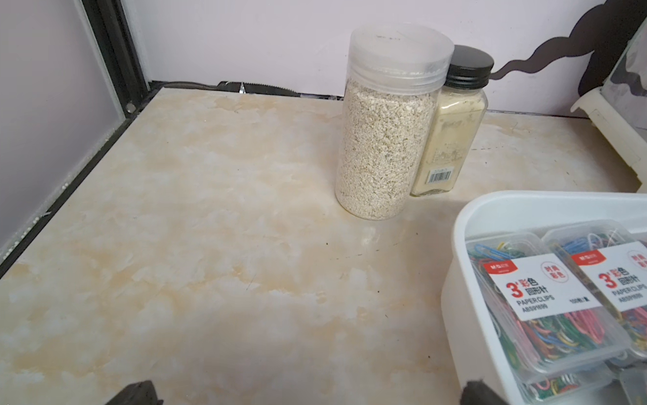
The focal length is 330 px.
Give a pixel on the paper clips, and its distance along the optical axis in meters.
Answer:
(548, 302), 0.165 meters

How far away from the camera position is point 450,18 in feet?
1.30

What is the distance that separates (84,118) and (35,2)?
0.357 feet

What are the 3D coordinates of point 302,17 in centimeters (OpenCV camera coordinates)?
(-2.6, -20.7, 40.2)

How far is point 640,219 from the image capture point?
0.707ft

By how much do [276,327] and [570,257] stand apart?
6.68 inches

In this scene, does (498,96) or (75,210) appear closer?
(75,210)

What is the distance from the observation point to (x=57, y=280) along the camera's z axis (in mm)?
209

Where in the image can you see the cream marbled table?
(183,290)

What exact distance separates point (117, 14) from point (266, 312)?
0.40 meters

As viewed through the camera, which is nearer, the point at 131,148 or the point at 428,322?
the point at 428,322

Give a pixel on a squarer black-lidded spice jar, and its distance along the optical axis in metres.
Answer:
(451, 139), 0.259 metres

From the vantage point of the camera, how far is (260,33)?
0.41 metres

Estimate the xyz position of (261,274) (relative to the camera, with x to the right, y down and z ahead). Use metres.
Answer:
(-0.044, 0.047, 0.225)

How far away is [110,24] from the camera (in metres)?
0.38

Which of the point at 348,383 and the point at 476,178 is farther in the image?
the point at 476,178

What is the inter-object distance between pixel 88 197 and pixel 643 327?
0.37m

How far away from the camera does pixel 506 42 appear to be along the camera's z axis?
0.41 meters

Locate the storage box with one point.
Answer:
(452, 290)

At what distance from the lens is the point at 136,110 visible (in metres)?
0.39

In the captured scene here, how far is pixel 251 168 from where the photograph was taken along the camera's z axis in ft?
1.00
